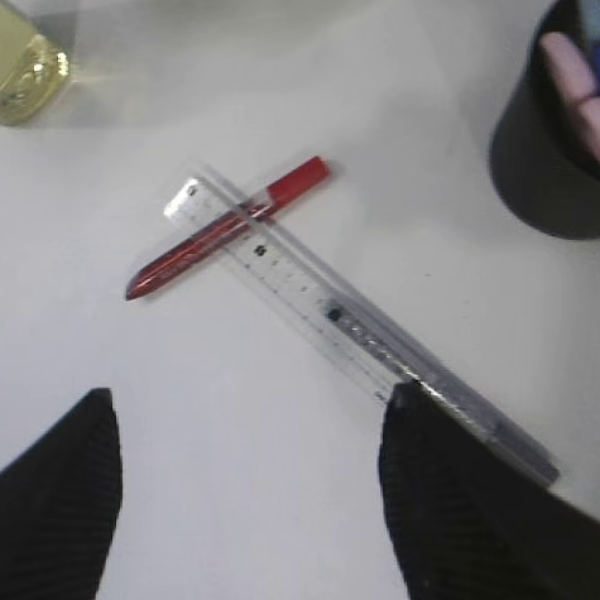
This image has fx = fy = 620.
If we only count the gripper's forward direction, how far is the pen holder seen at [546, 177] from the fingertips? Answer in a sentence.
It's 12.8 cm.
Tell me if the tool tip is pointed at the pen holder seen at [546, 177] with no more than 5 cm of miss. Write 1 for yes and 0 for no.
0
